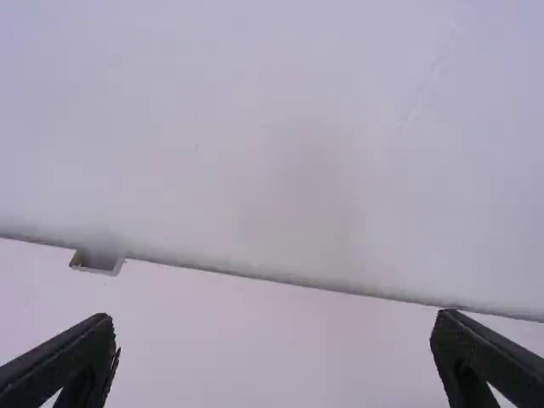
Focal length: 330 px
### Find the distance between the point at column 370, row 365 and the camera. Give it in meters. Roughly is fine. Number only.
0.44

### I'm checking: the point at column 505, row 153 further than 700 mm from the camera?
No

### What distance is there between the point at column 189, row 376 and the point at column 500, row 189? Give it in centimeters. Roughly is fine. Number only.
43

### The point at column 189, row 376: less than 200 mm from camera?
No

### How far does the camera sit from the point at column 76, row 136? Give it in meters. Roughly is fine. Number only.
0.36

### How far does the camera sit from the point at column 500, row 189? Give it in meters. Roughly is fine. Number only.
0.40

